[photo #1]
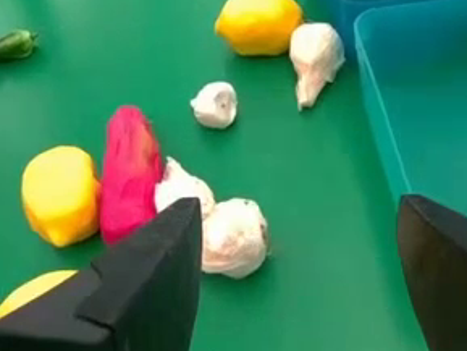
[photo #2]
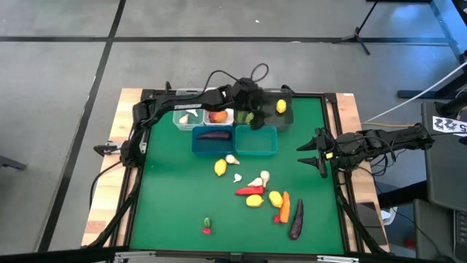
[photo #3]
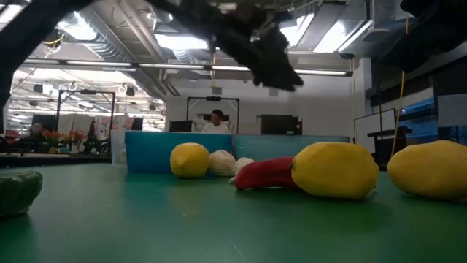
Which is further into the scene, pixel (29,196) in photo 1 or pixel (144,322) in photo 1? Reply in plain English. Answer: That would be pixel (29,196) in photo 1.
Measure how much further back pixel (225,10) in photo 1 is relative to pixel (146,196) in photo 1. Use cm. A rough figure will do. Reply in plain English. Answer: It's 9 cm farther away.
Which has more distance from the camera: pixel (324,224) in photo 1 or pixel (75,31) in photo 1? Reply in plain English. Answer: Pixel (75,31) in photo 1 lies farther out.
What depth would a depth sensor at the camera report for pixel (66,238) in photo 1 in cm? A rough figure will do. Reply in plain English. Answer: Maybe 33 cm.
